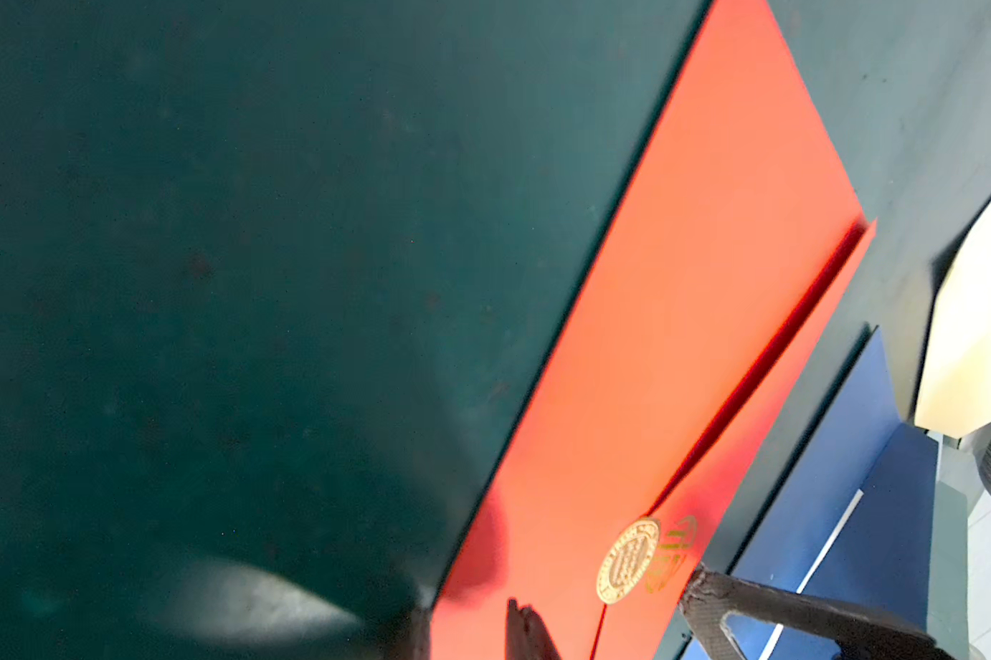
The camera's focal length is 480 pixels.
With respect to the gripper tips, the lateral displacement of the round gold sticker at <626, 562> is 0.042 m right.
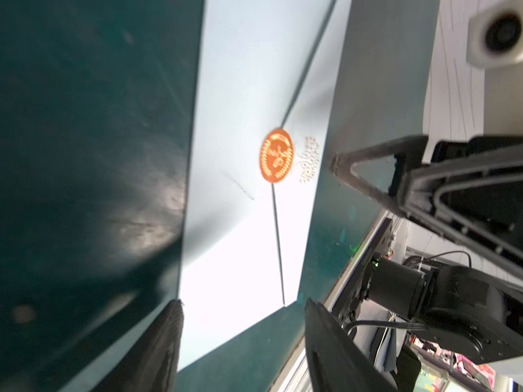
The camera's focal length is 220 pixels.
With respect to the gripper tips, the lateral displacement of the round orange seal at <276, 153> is 0.019 m right.
